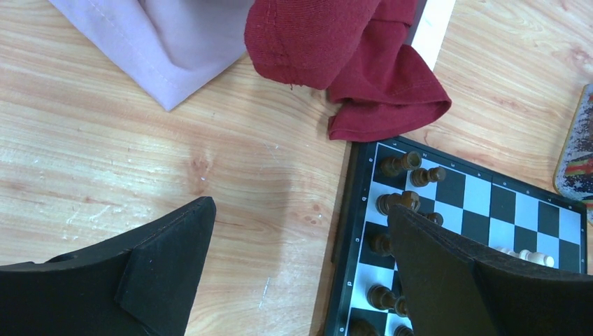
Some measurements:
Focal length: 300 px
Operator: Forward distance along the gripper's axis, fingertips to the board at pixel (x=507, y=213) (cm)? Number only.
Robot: 7.2
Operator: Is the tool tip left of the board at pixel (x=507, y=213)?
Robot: Yes.
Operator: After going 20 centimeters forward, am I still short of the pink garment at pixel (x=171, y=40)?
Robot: No.
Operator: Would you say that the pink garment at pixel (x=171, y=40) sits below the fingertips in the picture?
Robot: No.
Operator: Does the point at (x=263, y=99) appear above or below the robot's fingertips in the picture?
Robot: Above.
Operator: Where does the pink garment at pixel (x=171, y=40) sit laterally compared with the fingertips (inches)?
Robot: left: 3.5
